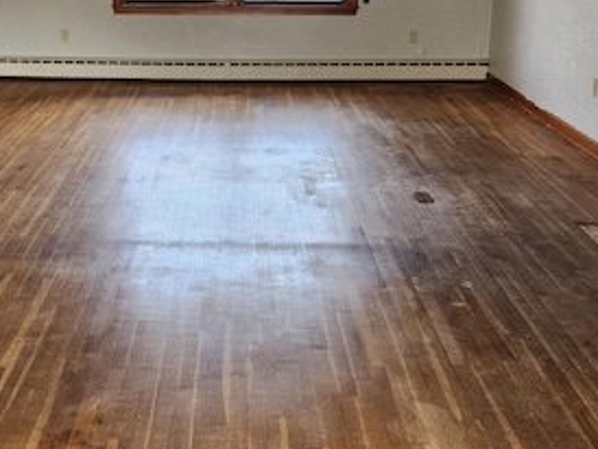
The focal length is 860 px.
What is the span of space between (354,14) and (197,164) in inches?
123

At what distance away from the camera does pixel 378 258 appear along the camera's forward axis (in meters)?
4.06

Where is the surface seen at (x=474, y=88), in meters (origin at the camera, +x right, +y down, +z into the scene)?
(1.58, -1.25, 7.95)

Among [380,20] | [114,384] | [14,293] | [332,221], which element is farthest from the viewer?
[380,20]

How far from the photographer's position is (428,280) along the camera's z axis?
3.85m

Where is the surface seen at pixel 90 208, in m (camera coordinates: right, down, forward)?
(-1.13, -0.09, 4.59)

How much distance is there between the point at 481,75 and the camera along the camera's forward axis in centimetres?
818

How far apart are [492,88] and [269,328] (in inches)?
204

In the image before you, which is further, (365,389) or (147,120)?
(147,120)

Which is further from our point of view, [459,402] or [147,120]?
[147,120]

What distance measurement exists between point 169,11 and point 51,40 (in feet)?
3.77

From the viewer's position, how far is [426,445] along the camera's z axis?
268 cm

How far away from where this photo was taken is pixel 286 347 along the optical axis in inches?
126

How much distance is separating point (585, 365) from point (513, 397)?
39 centimetres

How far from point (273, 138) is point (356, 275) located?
7.96ft

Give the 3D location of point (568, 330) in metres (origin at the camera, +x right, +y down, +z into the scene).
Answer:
(1.01, 0.39, 3.45)

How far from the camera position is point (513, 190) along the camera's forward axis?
5.13 meters

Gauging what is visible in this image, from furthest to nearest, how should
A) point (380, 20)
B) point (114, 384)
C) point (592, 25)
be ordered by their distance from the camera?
point (380, 20)
point (592, 25)
point (114, 384)

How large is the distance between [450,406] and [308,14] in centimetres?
554

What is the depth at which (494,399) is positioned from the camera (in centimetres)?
295

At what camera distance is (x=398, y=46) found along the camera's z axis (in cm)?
803

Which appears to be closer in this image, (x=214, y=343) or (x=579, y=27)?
(x=214, y=343)

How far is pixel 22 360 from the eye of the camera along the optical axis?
9.91 ft
